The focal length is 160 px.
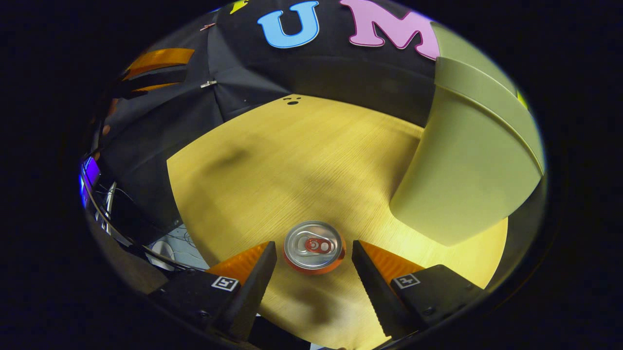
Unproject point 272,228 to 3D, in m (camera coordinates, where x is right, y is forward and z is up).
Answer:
(-0.060, 0.229, -0.083)

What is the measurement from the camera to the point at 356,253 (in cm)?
13.2

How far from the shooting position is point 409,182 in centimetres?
17.6

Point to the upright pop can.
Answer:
(314, 247)

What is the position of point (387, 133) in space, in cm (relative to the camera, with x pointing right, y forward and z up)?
(22.3, 40.5, 15.6)

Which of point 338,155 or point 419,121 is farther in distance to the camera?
point 419,121

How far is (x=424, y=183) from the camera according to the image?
0.497 ft

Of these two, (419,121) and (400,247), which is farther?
(419,121)

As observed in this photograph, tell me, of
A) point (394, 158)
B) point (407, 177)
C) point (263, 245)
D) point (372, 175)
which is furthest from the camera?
point (394, 158)

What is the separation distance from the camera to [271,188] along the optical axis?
286 mm

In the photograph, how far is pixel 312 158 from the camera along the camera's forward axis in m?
0.342

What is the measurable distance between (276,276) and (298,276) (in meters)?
0.029

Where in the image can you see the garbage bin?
(467, 165)

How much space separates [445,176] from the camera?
0.405ft

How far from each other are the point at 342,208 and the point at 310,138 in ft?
0.790

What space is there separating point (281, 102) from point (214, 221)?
2.092ft

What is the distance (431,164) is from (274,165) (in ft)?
0.956

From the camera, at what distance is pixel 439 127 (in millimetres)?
103

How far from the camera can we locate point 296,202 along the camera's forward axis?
10.26 inches
